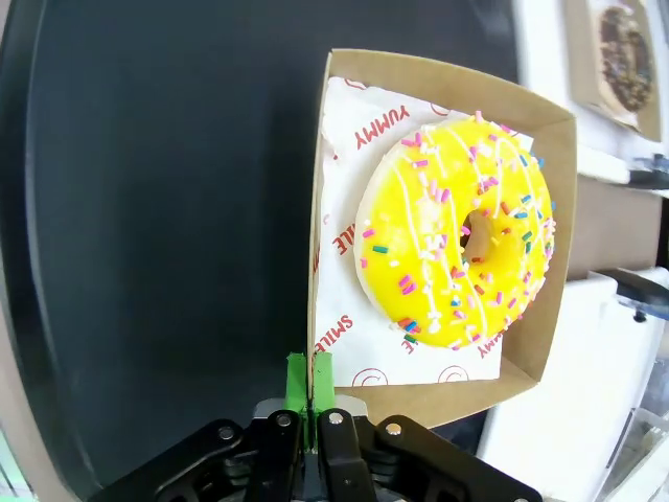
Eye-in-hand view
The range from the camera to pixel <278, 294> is 17.2 cm.
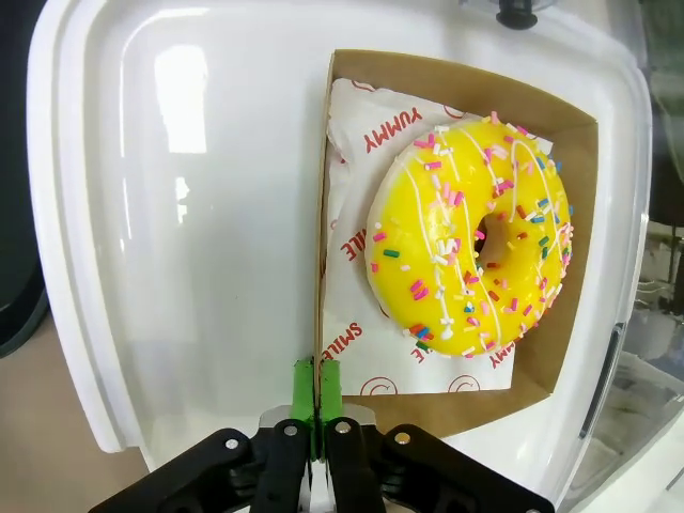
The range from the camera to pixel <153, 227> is 13.4 cm.
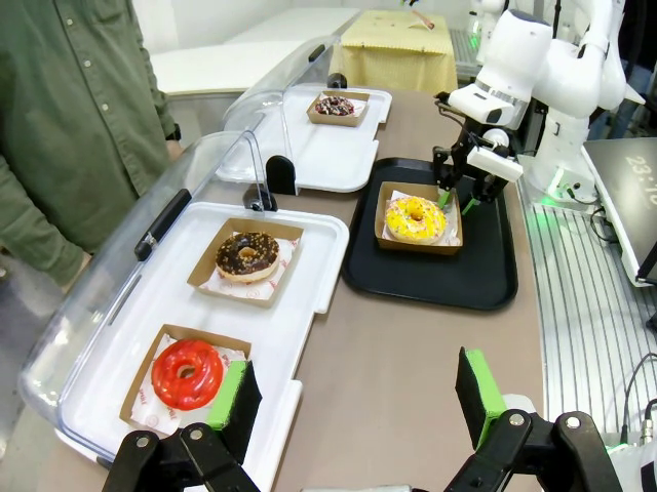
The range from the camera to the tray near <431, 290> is 51.0 cm.
